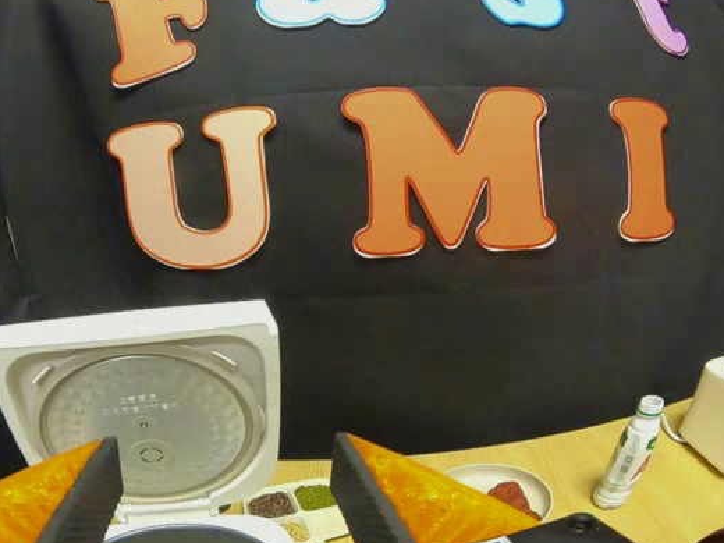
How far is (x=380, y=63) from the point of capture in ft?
2.228

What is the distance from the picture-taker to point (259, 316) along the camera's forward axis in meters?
0.324

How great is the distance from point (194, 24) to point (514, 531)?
91.8 centimetres

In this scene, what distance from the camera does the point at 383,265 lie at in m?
0.717

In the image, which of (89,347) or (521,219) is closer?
(89,347)

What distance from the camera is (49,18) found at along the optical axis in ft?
2.247

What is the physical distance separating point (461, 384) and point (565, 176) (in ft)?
1.408

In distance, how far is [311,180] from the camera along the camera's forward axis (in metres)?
0.710

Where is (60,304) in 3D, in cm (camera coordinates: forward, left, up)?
(81.1, 65.4, -8.8)

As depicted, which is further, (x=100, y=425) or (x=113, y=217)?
(x=113, y=217)

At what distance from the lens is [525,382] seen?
0.729m

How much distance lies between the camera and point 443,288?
2.344 ft

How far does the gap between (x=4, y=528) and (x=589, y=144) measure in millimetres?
857

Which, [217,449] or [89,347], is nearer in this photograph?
[89,347]

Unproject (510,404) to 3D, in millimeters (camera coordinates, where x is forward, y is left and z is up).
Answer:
(735, -278, -258)

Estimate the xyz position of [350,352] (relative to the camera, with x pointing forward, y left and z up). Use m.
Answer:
(0.731, 0.016, -0.152)

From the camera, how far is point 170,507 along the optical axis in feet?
1.205

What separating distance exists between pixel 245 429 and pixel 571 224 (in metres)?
0.622

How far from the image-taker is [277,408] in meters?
0.357

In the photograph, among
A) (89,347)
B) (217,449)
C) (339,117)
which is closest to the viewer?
(89,347)

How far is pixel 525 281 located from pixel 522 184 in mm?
175

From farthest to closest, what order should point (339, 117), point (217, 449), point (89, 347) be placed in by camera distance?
point (339, 117) → point (217, 449) → point (89, 347)

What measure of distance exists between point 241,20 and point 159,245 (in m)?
0.515
